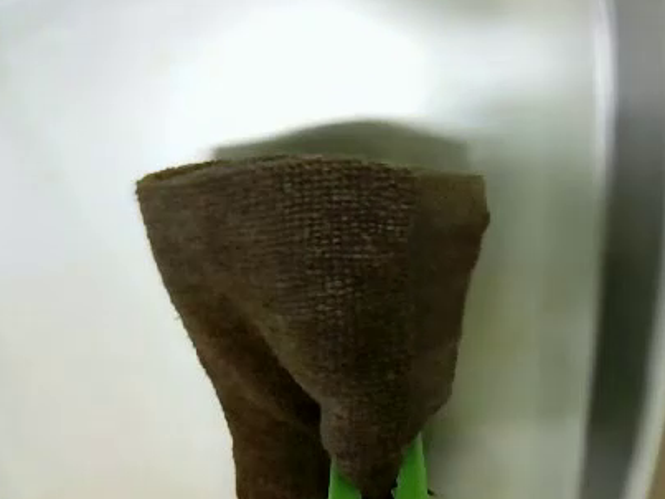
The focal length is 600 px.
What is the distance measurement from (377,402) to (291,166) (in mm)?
48

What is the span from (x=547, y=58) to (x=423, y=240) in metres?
0.07

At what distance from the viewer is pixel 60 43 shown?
16.4 cm

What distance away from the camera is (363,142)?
16.0cm

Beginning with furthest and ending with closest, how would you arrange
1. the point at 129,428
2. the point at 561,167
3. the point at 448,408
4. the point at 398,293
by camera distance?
1. the point at 129,428
2. the point at 448,408
3. the point at 561,167
4. the point at 398,293

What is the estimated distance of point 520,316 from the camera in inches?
6.57

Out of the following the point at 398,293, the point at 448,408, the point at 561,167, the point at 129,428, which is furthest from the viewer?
the point at 129,428

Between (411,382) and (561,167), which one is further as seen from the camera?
(561,167)

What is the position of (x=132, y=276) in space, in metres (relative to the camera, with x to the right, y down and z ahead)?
(-0.063, 0.008, 0.185)

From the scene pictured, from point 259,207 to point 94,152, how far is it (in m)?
0.09

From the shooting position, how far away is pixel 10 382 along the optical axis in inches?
8.28

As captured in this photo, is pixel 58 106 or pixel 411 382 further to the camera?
pixel 58 106

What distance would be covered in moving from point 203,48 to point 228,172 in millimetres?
59

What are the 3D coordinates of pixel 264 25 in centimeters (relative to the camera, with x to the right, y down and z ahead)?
(-1.8, -6.0, 15.3)

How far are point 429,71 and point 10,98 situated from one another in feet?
0.43

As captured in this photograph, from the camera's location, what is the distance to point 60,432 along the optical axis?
0.21 meters

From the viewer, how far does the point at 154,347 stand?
192 millimetres

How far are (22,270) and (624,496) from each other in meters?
0.22

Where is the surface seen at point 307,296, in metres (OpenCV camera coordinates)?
(-0.005, 0.009, 0.110)

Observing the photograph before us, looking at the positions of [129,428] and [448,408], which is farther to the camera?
[129,428]

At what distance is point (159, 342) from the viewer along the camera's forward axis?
19.1cm

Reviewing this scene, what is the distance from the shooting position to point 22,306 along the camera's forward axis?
0.646 ft

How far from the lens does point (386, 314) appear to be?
0.366 feet
